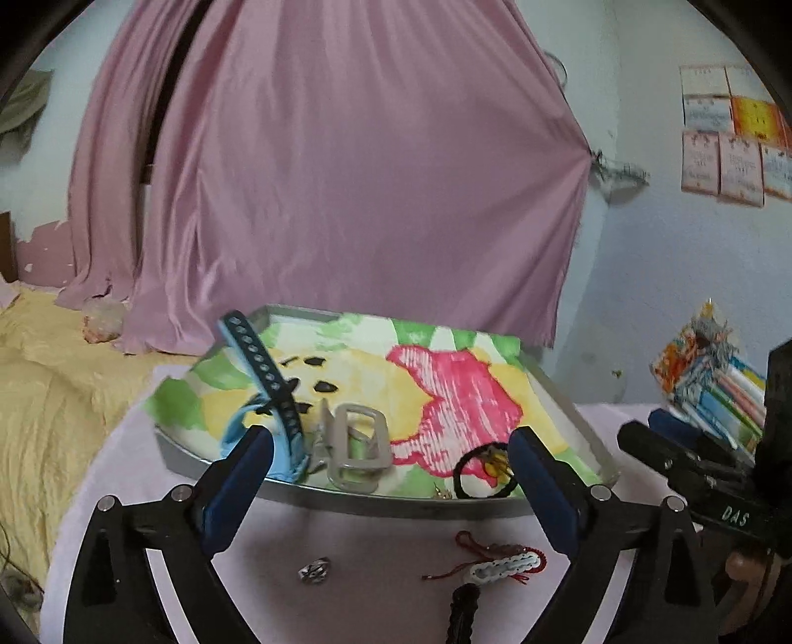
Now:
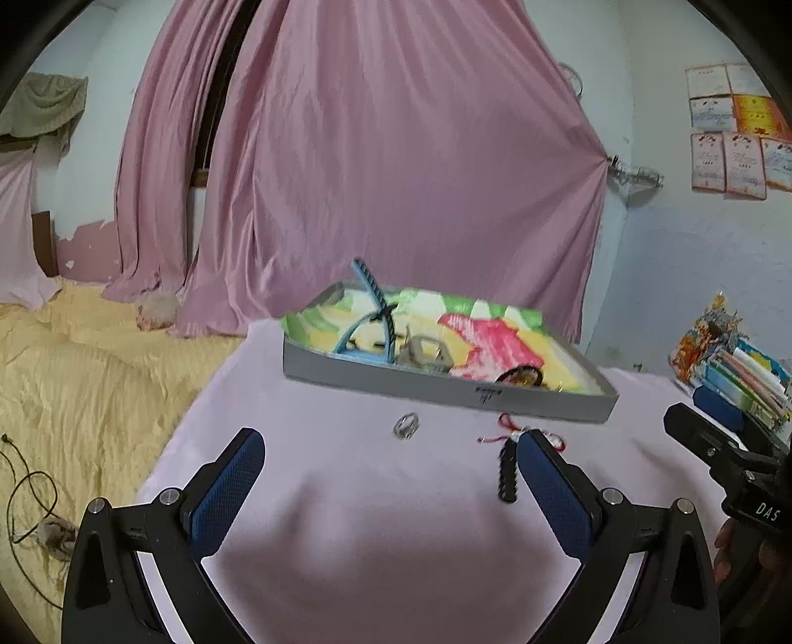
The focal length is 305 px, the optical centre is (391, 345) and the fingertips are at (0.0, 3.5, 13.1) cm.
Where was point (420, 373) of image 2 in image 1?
[332, 490]
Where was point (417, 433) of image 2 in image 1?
[333, 578]
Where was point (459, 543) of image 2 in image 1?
out of view
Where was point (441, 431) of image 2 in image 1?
[369, 569]
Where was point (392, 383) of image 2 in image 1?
[297, 498]
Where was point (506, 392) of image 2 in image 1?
[466, 505]
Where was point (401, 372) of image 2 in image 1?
[304, 490]
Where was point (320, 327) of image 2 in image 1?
[223, 383]
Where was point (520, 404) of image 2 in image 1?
[487, 513]
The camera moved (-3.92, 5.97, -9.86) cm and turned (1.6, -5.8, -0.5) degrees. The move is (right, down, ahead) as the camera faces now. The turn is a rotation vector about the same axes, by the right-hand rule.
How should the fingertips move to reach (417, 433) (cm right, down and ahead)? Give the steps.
Same point in image 1: (333, 578)
Lens distortion: too large to triangulate
Depth by eye: about 22.7 cm
Right of the camera: about 2.0 cm
Down from the camera: about 6.8 cm
Offset = (right, down, depth) - fingertips = (2.0, 6.8, 22.7) - (0.0, 3.5, 13.1) = (2.0, 3.3, 9.6) cm
Between the fingers? no
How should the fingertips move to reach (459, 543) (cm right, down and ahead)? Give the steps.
Same point in image 1: out of view, so can't triangulate
Depth by eye: about 14.2 cm
Right of the camera: about 3.8 cm
Down from the camera: about 11.1 cm
Offset = (right, down, depth) - fingertips = (3.8, 11.1, 14.2) - (0.0, 3.5, 13.1) = (3.8, 7.6, 1.1) cm
Between the fingers? no
